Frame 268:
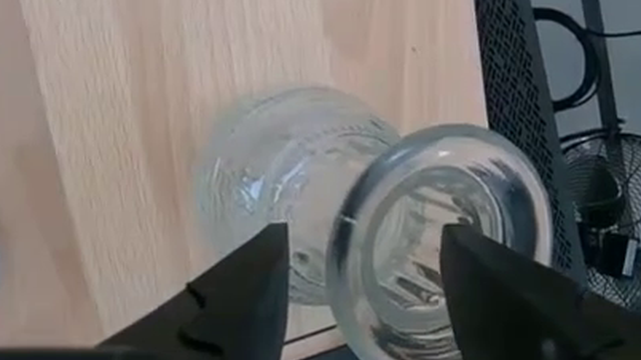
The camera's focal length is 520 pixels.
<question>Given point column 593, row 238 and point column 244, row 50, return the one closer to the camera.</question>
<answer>Point column 244, row 50.</answer>
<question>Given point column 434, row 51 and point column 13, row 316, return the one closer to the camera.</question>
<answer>Point column 434, row 51.</answer>
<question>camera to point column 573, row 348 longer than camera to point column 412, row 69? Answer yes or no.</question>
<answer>No.</answer>
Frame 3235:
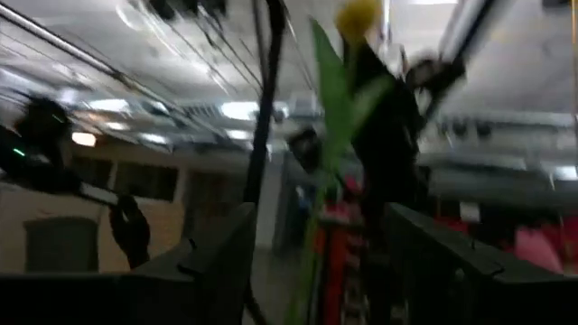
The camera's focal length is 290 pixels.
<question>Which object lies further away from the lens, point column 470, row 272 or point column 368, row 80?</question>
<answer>Point column 368, row 80.</answer>
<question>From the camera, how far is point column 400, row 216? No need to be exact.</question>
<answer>92 millimetres.</answer>
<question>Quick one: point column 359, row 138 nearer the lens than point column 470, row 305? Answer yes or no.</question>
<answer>No.</answer>
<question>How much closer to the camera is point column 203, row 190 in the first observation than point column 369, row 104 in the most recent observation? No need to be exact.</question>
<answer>38 millimetres.</answer>
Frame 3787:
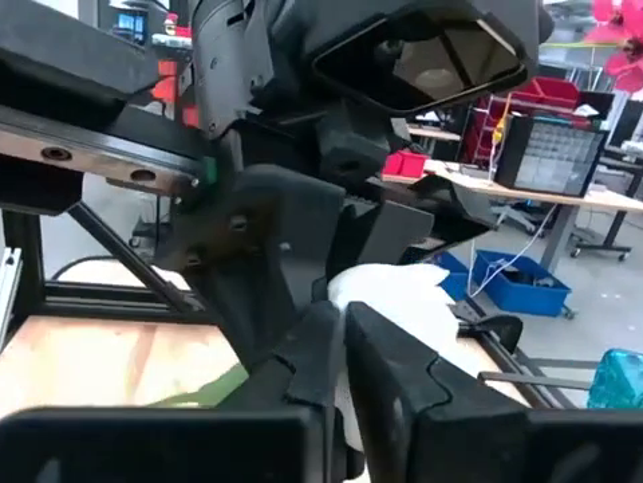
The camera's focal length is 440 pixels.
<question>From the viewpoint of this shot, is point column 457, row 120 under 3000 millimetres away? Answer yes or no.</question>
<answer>No.</answer>
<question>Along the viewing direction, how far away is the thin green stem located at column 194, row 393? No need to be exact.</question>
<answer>520 millimetres.</answer>
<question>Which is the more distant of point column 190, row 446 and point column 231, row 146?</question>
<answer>Point column 231, row 146.</answer>
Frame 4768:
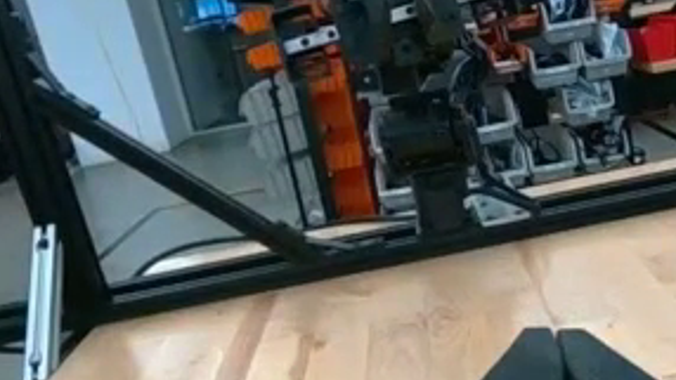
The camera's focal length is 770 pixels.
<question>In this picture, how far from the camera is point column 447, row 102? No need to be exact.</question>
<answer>708 millimetres.</answer>
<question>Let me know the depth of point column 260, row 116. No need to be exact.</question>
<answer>2811 millimetres.</answer>
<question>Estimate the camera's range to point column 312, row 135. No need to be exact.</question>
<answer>2791 millimetres.</answer>
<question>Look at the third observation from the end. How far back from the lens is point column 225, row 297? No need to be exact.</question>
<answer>73 millimetres.</answer>
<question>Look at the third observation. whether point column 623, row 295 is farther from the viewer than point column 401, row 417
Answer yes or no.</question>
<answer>Yes.</answer>
